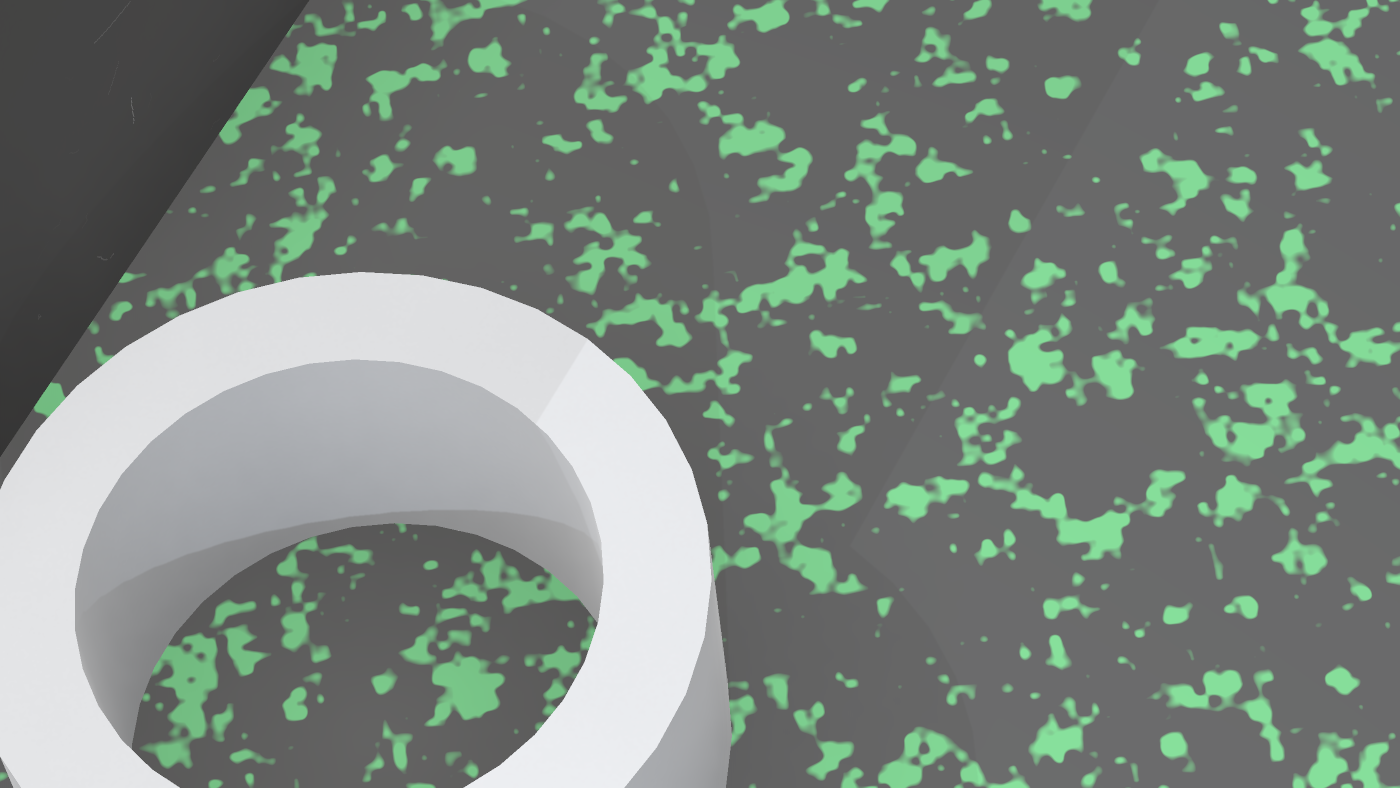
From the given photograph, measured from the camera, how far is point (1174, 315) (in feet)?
2.396

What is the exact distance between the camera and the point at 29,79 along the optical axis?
0.692 metres

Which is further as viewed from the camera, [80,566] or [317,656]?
[317,656]

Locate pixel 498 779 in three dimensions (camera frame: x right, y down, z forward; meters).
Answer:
(-0.028, 0.053, 0.641)

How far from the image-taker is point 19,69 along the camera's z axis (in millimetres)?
688

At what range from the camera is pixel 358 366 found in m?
0.680

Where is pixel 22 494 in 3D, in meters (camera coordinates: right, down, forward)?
(-0.098, 0.015, 0.670)

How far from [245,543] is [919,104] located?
0.134 m

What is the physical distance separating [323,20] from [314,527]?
0.327ft

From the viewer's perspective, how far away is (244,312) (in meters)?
0.684

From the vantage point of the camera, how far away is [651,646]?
2.133ft

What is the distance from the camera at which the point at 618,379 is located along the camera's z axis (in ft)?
2.211

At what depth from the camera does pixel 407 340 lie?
68.0cm

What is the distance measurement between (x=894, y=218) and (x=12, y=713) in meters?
0.174

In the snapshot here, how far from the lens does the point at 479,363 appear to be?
0.677 metres

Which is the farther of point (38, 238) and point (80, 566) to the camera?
point (38, 238)

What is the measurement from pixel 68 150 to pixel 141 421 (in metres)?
0.058

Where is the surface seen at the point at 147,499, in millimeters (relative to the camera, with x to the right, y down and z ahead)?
(-82, 16, 682)

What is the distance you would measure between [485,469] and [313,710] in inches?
1.80

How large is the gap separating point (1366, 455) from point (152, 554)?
187mm
